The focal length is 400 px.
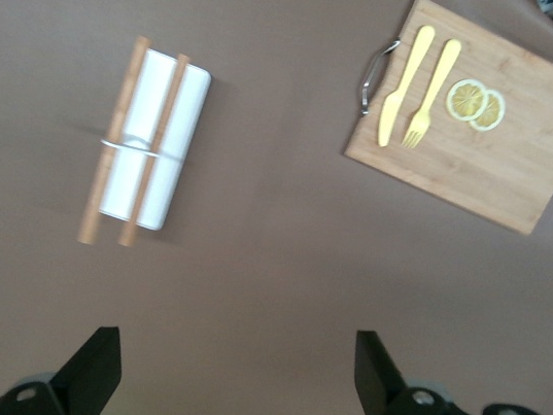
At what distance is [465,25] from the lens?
0.569 meters

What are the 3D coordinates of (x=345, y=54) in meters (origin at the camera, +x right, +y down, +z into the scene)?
(0.098, -0.219, 0.567)

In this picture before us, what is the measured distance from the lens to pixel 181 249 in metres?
0.602

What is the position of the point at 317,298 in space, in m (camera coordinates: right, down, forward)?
(0.065, 0.145, 0.644)

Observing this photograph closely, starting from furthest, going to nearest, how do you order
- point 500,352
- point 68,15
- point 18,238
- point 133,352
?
point 500,352 > point 133,352 > point 18,238 > point 68,15

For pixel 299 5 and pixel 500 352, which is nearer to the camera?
pixel 299 5

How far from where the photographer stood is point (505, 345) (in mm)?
698

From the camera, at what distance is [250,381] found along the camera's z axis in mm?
663

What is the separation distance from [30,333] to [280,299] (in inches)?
15.45

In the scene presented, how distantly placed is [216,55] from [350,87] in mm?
196

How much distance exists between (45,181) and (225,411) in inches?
18.32

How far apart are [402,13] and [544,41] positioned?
0.219 metres

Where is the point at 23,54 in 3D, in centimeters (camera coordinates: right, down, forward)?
(-34.2, -20.7, 52.0)

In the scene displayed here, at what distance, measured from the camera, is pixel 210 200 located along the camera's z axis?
59.1cm

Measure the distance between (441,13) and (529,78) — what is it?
0.548 ft

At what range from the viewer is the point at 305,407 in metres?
0.685

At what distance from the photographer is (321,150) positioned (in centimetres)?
59.3

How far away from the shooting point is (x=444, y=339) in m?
0.684

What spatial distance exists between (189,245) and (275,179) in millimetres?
163

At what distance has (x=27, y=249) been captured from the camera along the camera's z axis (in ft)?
1.892

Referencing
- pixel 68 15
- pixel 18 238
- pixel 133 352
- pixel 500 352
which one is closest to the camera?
pixel 68 15

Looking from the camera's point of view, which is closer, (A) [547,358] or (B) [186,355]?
(B) [186,355]

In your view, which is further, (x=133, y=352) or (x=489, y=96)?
(x=133, y=352)
